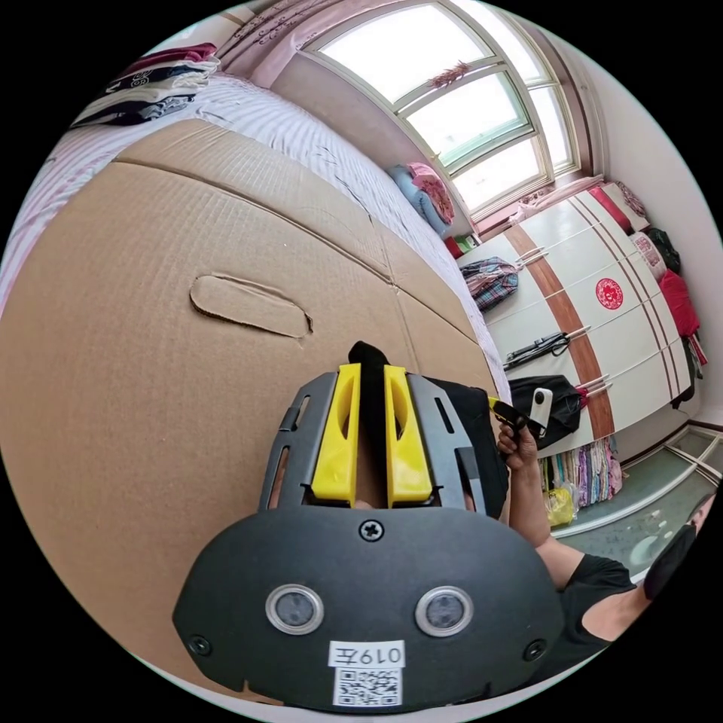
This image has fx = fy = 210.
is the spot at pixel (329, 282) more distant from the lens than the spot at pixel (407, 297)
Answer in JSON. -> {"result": false}
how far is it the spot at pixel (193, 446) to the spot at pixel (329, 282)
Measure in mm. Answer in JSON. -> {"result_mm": 230}
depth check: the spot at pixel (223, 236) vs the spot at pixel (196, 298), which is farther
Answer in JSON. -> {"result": "spot at pixel (223, 236)"}
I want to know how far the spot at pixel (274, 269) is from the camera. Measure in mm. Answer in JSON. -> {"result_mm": 197}
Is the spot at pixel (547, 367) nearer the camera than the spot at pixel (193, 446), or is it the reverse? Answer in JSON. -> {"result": "spot at pixel (193, 446)"}
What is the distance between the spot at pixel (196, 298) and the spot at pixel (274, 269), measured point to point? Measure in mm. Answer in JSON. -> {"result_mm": 91}
